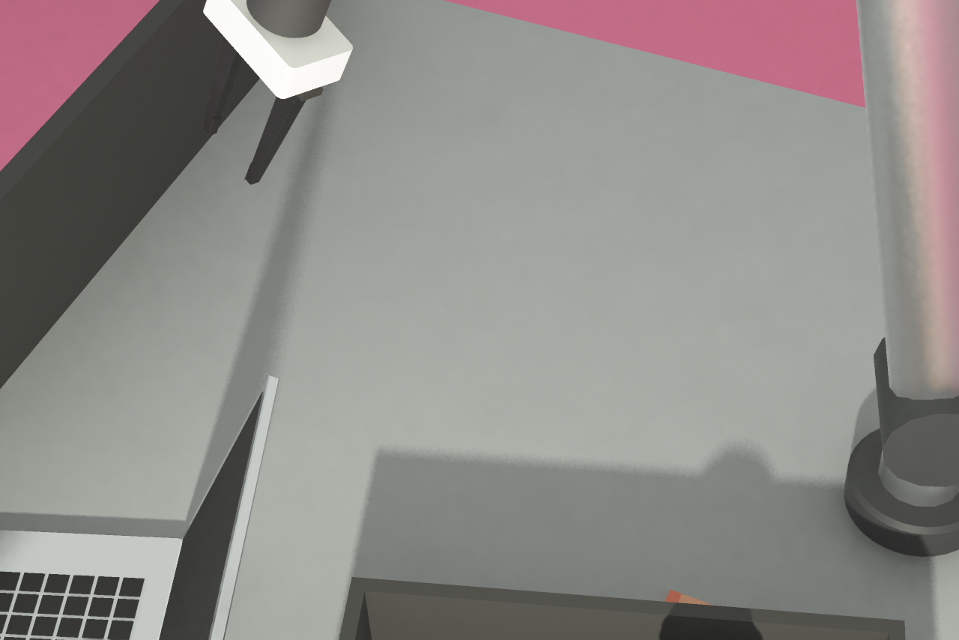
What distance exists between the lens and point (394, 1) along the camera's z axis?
188.1cm

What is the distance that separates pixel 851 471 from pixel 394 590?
1.196ft

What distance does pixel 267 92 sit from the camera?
5.875ft

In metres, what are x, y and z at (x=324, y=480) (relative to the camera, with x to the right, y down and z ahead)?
(-0.122, 0.126, 1.461)

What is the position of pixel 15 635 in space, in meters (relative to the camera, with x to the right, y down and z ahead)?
(-0.339, 0.230, 1.359)

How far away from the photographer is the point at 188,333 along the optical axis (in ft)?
5.173

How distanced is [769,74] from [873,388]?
5.947 feet

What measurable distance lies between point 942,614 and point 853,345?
26.7 cm

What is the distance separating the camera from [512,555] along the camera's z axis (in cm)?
140.5

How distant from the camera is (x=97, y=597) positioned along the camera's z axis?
137.8 cm

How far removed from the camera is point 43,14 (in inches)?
135.58

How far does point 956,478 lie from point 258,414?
1.632 ft

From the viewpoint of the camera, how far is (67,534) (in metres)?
1.420

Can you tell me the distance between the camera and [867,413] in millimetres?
1486

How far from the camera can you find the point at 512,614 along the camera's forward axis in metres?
1.292

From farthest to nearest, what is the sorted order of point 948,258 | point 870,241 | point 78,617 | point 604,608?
point 870,241
point 78,617
point 604,608
point 948,258

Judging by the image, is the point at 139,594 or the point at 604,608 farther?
the point at 139,594

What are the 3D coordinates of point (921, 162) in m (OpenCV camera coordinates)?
(0.269, -0.096, 1.133)

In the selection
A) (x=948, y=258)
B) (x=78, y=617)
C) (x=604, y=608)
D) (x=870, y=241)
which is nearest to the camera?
(x=948, y=258)

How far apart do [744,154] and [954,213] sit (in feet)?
1.781

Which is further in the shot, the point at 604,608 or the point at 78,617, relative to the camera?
the point at 78,617

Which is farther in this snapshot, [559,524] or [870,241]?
[870,241]

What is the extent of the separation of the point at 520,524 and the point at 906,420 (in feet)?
1.013
